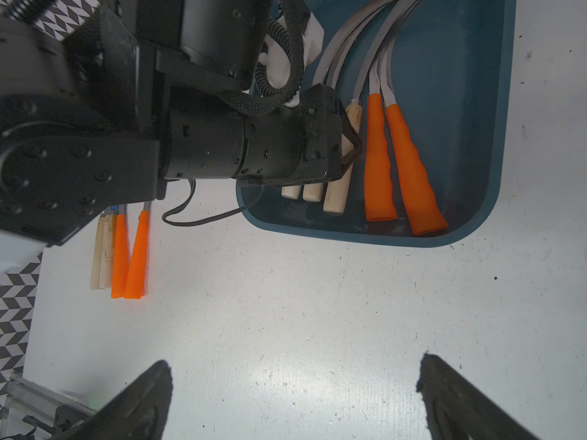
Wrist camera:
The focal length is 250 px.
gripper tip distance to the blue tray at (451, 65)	13.1 inches
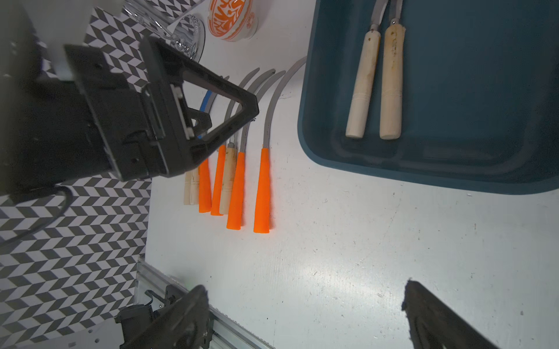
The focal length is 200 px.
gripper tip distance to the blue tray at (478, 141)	9.4 inches
